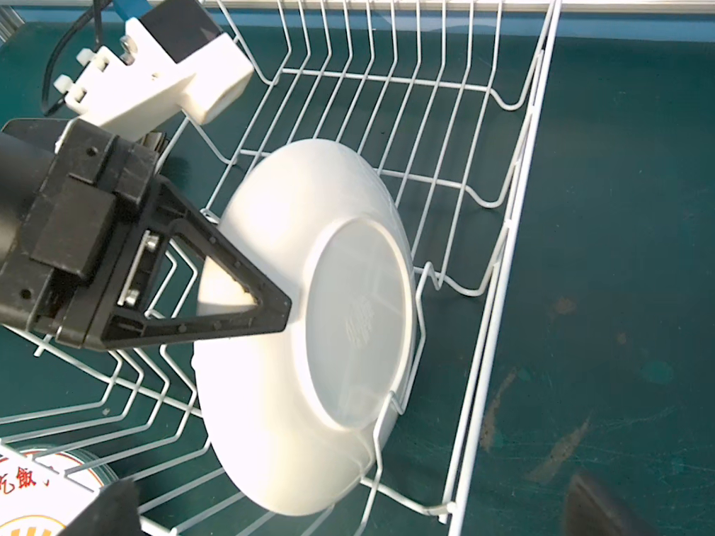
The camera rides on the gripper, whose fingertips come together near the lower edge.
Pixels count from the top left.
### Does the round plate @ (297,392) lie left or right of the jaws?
left

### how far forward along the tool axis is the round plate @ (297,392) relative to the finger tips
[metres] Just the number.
0.120

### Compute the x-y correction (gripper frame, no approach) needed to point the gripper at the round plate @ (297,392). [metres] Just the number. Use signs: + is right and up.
-0.022, -0.085

